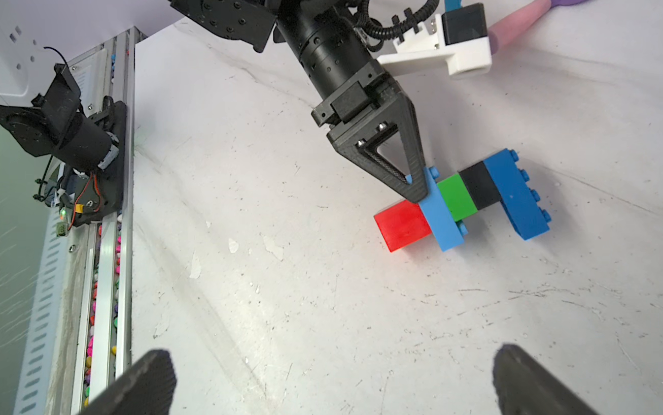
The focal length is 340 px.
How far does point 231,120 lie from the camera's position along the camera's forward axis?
45.6 cm

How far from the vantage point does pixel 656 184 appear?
0.281 metres

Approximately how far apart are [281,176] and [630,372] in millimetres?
329

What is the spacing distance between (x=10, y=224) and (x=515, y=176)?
65.6 centimetres

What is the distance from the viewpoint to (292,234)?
358mm

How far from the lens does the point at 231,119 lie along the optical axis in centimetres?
45.7

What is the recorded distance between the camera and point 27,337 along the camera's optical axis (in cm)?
40.4

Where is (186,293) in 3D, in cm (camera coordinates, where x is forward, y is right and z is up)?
(36.6, -15.1, -8.2)

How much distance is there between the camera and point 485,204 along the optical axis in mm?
271

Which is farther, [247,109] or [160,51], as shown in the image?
[160,51]

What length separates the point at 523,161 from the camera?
0.319 metres

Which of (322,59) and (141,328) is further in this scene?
(141,328)

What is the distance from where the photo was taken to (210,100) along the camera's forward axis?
0.486m

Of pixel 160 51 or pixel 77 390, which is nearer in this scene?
pixel 77 390

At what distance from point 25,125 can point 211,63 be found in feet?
0.817

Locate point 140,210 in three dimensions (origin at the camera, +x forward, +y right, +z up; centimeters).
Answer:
(43.4, -24.2, -0.2)

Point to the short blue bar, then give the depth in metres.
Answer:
(442,218), 0.277 metres

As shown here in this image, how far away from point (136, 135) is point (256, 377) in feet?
1.241
